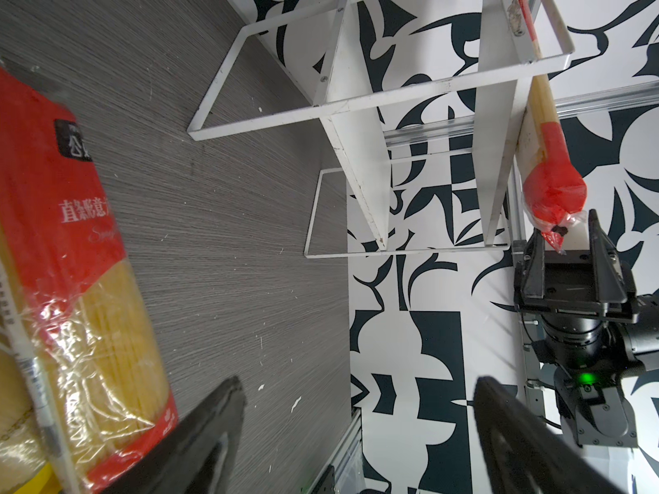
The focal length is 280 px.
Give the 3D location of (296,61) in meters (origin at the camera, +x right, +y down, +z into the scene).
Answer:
(-0.061, -0.342, 0.539)

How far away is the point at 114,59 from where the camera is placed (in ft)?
0.83

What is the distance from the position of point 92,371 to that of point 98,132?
0.17 meters

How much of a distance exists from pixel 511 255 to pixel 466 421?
0.41 meters

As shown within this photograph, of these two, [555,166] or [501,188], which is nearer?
[555,166]

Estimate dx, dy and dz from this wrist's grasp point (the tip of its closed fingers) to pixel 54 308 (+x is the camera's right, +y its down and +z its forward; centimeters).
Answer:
(-16.0, -1.6, 7.6)

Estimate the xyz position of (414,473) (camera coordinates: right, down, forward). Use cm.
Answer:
(22.9, 55.8, 73.1)

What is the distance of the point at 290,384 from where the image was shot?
48.2cm

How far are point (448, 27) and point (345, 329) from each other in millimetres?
650

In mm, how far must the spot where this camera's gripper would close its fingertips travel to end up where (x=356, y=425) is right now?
782

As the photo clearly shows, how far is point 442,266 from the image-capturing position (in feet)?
2.40

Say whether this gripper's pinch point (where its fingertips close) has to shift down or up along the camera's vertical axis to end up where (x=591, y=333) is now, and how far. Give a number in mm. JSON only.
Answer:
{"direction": "down", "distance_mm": 37}

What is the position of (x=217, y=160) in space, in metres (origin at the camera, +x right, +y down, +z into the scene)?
(-0.135, -0.101, 0.353)

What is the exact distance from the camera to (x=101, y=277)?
19.2cm

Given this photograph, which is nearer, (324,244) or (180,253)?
(180,253)

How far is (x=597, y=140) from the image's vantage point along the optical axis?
61.0cm

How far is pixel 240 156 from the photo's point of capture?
39.1cm

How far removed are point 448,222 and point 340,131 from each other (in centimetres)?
55.0

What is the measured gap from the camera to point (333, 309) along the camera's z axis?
66.8 cm

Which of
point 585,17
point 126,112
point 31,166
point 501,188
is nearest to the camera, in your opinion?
point 31,166

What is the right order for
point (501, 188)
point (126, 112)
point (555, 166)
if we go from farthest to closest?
point (501, 188) > point (126, 112) > point (555, 166)

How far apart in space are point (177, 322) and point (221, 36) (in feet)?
1.10

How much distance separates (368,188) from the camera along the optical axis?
0.39m

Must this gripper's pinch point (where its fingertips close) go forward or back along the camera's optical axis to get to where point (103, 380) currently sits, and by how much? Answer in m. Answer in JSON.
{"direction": "forward", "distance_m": 0.097}

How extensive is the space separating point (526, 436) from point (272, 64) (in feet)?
1.79

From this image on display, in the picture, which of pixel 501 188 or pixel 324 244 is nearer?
pixel 501 188

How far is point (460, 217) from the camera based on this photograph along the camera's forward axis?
72.3cm
